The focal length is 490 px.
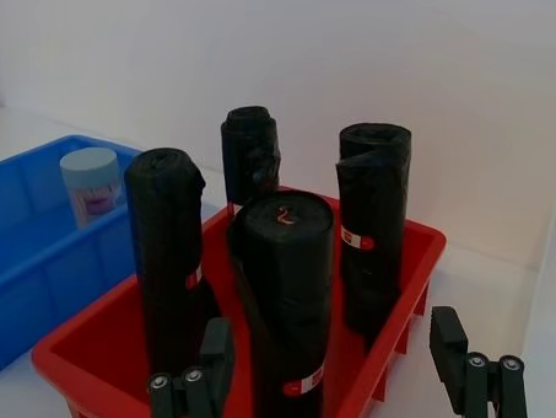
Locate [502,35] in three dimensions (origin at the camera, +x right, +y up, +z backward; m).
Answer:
(0.182, 0.140, -0.367)

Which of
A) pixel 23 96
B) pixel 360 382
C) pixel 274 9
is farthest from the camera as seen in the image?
pixel 23 96

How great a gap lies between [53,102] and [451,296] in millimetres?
639

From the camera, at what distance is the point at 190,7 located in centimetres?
52.9

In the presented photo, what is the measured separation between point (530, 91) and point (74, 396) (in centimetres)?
38.2

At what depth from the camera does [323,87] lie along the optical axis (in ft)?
1.58

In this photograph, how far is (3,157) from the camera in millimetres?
665

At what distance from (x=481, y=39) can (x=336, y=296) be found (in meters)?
0.24

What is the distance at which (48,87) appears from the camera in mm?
741

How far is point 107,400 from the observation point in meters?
0.26

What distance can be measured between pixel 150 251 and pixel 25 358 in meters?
0.17

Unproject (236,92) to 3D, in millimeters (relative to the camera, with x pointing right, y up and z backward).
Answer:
(-47, 132, -548)

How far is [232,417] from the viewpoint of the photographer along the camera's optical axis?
32.3 cm

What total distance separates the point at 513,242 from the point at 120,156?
397 mm

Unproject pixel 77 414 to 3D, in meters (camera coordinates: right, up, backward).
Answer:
(-0.113, -0.117, -0.293)

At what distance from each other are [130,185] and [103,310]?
3.71 inches

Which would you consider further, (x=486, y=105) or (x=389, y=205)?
(x=486, y=105)

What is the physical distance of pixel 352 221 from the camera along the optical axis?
1.069ft

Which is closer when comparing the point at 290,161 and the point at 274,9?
the point at 274,9

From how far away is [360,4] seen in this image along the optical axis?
1.383 feet

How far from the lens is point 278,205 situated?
9.26 inches

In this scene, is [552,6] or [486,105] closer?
[552,6]

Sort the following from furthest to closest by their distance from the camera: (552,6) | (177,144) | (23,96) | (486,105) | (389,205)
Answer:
(23,96), (177,144), (486,105), (552,6), (389,205)
